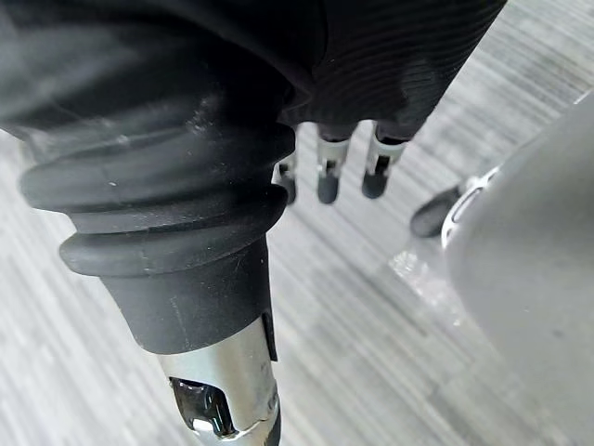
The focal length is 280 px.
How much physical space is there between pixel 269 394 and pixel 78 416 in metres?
1.195

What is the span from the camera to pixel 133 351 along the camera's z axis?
0.790m

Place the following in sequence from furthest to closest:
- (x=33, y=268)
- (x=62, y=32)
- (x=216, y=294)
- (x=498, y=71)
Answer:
(x=33, y=268)
(x=498, y=71)
(x=216, y=294)
(x=62, y=32)

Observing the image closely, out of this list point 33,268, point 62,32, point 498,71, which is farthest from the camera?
point 33,268

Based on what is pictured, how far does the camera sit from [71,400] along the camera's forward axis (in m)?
0.926

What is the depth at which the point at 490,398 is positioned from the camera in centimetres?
51.4

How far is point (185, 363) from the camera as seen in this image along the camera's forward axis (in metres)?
0.070

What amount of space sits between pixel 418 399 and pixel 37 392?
1.281 metres

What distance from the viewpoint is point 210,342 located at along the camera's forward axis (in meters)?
0.069

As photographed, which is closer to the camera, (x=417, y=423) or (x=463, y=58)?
(x=463, y=58)

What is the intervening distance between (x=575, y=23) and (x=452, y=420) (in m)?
0.832

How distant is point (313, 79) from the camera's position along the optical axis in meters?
0.060

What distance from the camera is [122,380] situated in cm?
81.8

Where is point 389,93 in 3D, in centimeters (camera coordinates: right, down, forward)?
(2.7, -3.8, 7.6)

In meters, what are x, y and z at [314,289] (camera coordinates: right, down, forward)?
(0.054, 0.121, 0.615)

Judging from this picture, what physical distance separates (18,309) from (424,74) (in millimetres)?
1430

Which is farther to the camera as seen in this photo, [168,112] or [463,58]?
[463,58]

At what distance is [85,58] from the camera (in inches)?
1.44

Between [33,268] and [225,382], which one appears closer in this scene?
[225,382]

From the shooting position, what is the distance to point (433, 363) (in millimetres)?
544

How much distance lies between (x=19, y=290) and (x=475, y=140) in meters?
1.472

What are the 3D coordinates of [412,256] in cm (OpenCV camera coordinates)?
(24.1, 4.4, 55.0)

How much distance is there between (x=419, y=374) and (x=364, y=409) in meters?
0.138
